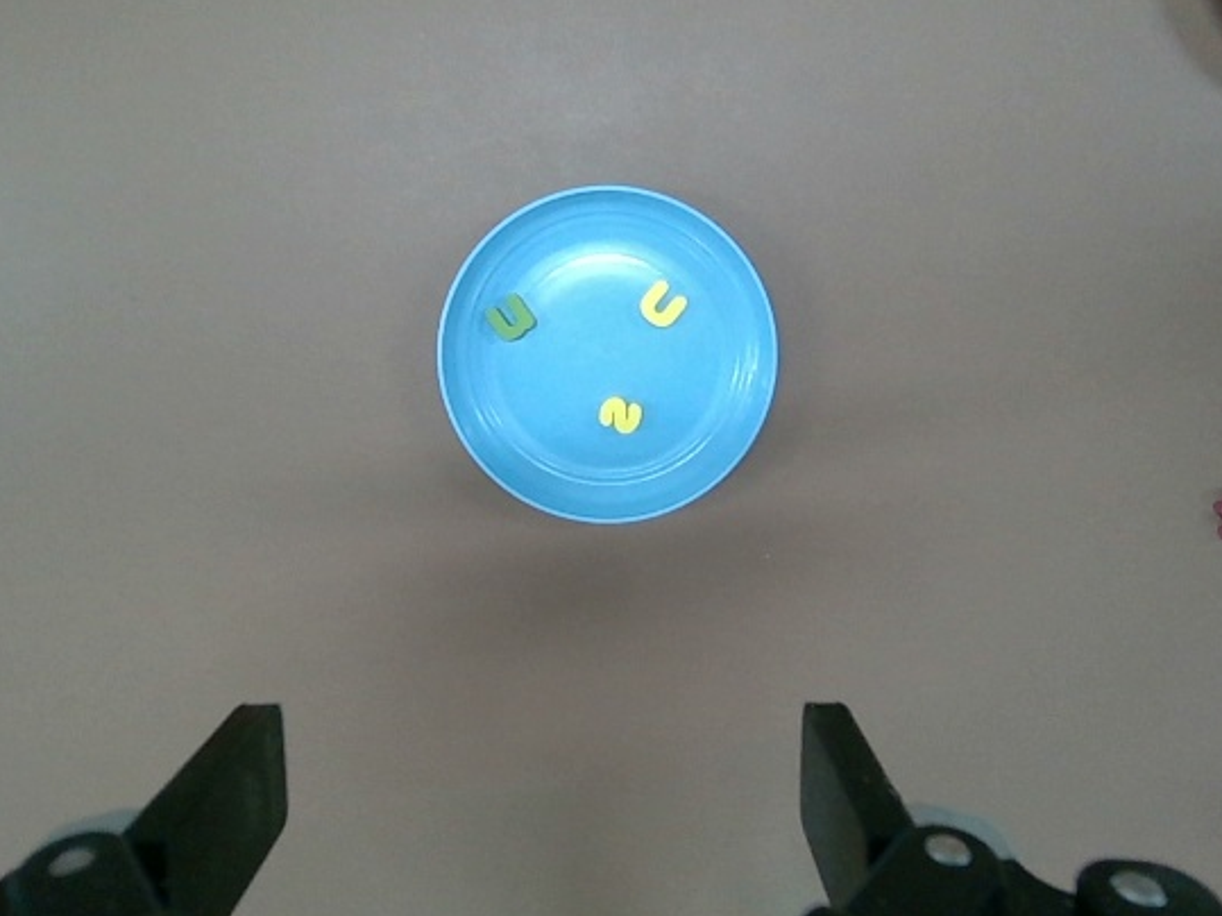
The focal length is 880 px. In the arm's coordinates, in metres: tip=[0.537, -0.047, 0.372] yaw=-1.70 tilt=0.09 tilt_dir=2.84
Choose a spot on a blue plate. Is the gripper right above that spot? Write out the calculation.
Blue plate: at (606, 334)
Going straight down, the gripper lands at: (593, 383)
Error right in the image ≈ 0.007 m
Error up in the image ≈ 0.029 m
Image right, in the arm's axes = (cos(yaw), sin(yaw)) = (cos(-1.70), sin(-1.70)) = (-0.129, -0.992)
Image up, in the arm's axes = (-sin(yaw), cos(yaw)) = (0.992, -0.129)
Move = error right * image right + error up * image up = 0.007 * (-0.129, -0.992) + 0.029 * (0.992, -0.129) = (0.028, -0.011) m
Target = tip + move = (0.537, -0.047) + (0.028, -0.011) = (0.565, -0.058) m
Length of the move = sqrt(0.028^2 + (-0.011)^2) = 0.030 m
Lined up (within 0.02 m)? 0.030 >= 0.02, so no
